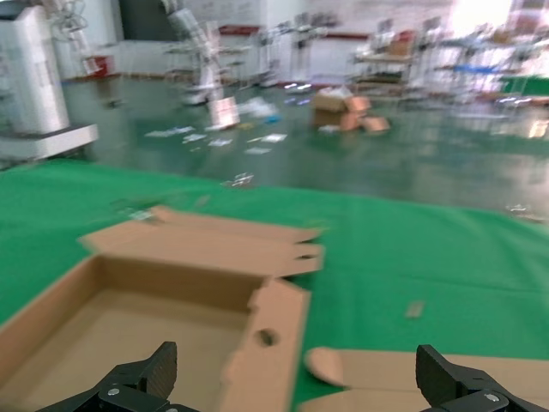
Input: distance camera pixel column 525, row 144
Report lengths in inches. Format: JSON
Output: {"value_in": 146.7}
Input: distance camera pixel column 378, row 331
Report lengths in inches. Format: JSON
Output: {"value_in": 14.9}
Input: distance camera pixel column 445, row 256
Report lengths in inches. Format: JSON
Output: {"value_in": 21.0}
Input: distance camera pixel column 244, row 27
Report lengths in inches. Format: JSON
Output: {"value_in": 224.4}
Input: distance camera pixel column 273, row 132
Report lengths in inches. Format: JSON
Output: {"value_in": 151.4}
